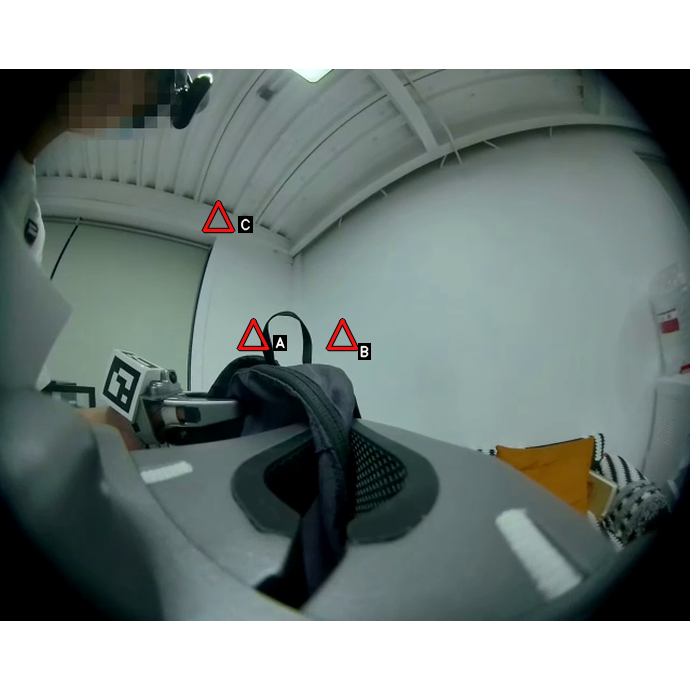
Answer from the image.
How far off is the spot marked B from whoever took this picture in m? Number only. 1.43
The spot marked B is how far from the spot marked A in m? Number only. 0.91
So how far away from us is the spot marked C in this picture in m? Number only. 1.26
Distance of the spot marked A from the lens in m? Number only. 1.53
